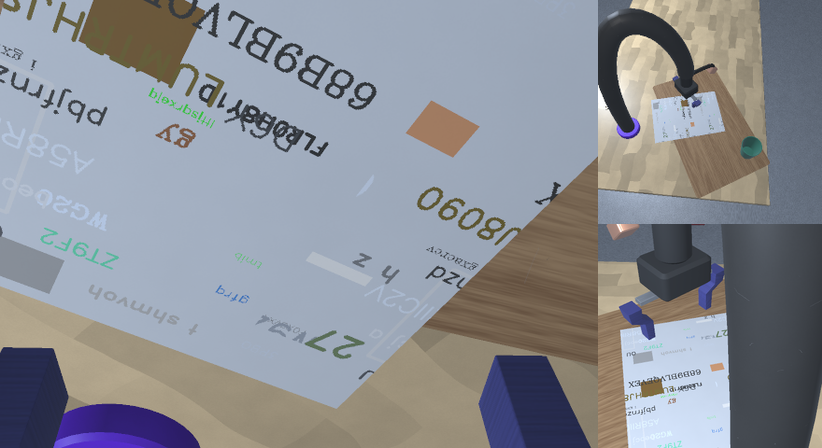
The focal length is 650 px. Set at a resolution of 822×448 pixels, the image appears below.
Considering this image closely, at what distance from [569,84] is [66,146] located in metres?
0.18

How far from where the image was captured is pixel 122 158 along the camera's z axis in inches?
9.78

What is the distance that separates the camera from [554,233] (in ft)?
0.89

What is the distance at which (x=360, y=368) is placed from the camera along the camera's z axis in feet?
1.07

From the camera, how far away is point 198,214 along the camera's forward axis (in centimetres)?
26.5

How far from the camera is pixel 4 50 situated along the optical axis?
0.22 meters

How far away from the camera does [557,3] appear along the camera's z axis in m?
0.21

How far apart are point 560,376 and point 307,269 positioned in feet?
0.48

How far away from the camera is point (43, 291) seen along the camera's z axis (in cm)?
29.4

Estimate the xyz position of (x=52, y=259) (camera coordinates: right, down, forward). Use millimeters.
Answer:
(-108, 16, 282)

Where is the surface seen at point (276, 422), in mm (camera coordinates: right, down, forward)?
(-13, 109, 357)

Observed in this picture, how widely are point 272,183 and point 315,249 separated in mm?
38

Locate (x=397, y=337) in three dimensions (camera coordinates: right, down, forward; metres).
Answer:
(0.047, 0.054, 0.311)

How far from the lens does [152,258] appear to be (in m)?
0.28

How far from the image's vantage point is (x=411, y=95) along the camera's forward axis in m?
0.23

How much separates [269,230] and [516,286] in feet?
0.37
